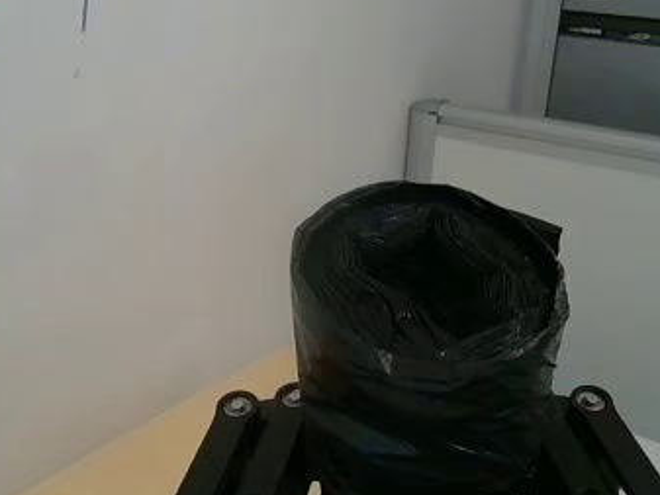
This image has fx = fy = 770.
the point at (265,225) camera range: 631 mm
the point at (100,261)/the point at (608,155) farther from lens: the point at (608,155)
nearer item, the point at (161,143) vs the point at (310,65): the point at (161,143)
